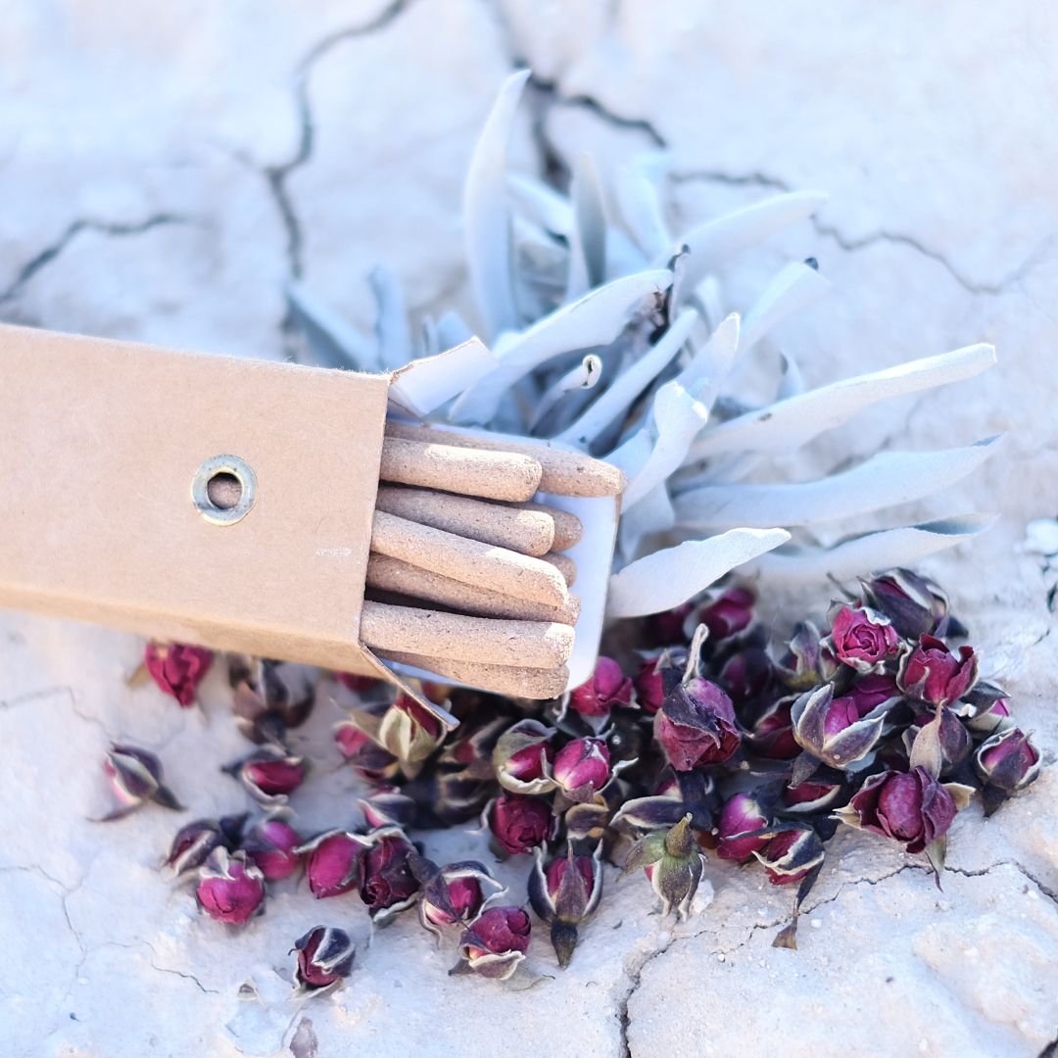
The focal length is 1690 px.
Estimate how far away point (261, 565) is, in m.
0.242
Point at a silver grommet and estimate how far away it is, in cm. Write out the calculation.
Position in the image: (228, 490)
Edge pixels: (216, 525), (230, 456)
Span in the image = sqrt((230 - 216)**2 + (525 - 456)**2) = 70 px
Real span ~ 1.0 cm
Depth = focal length * real span / span in the image = 1690 * 1.0 / 70 = 24.1 cm
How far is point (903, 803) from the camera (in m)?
0.247
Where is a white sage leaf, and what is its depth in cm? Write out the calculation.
Position in the image: (831, 491)
Edge pixels: (678, 519), (989, 453)
Span in the image = sqrt((989 - 678)**2 + (519 - 453)**2) = 318 px
Real span ~ 5.1 cm
Depth = focal length * real span / span in the image = 1690 * 5.1 / 318 = 27.1 cm
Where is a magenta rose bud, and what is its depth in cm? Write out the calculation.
Position in the image: (566, 896)
Edge pixels: (558, 965), (571, 845)
Span in the image = sqrt((571 - 558)**2 + (965 - 845)**2) = 121 px
Real span ~ 1.8 cm
Depth = focal length * real span / span in the image = 1690 * 1.8 / 121 = 25.1 cm
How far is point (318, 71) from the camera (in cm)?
33.5
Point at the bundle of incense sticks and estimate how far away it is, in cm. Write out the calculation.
Position in the image: (476, 557)
Edge pixels: (472, 435), (485, 689)
Span in the image = sqrt((485 - 472)**2 + (689 - 435)**2) = 254 px
Real span ~ 3.7 cm
Depth = focal length * real span / span in the image = 1690 * 3.7 / 254 = 24.6 cm
